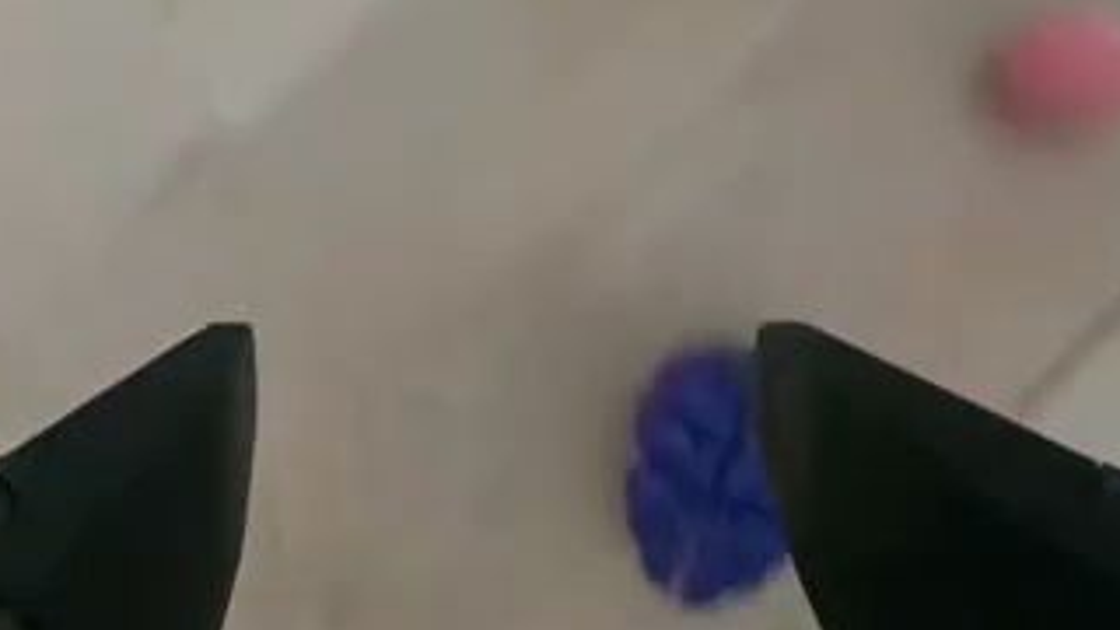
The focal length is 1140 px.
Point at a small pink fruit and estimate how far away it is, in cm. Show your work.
Location: (1069, 64)
Edge pixels: (1071, 12), (1071, 131)
Apparent size = 131 − 12 = 119 px
Physical size ≈ 3.0 cm
Distance from the camera = focal length × physical size / apparent size = 1140 × 3.0 / 119 = 28.7 cm
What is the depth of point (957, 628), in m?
0.074
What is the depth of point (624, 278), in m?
0.292
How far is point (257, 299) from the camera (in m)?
0.290
